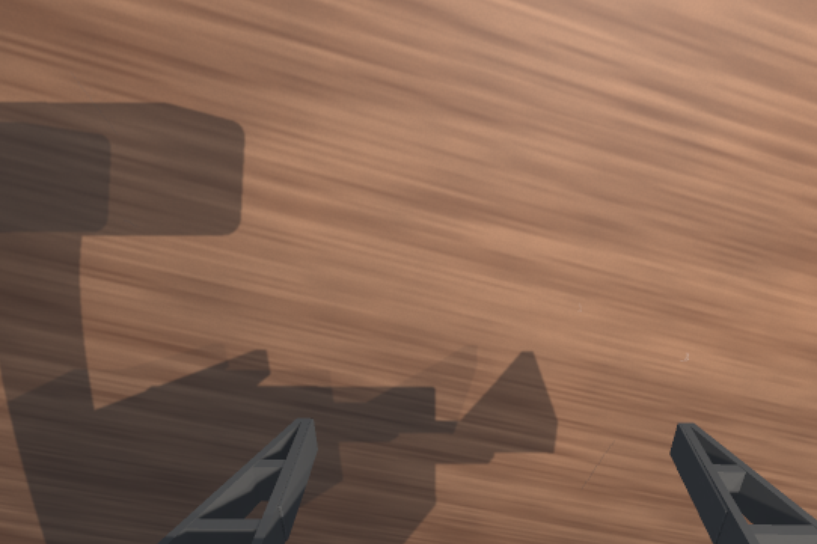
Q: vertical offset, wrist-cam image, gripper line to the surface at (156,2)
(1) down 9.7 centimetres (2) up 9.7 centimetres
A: 2
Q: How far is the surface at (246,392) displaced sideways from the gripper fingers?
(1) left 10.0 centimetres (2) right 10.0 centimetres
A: 1
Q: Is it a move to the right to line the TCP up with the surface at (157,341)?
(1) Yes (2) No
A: 2
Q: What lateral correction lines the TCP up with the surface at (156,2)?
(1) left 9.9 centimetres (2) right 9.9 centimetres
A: 1
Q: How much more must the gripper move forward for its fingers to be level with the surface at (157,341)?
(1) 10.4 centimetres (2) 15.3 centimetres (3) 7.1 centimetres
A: 3
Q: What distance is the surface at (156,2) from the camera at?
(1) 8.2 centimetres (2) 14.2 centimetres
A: 2
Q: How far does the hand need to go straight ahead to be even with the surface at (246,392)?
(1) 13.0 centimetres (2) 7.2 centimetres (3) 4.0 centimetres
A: 2
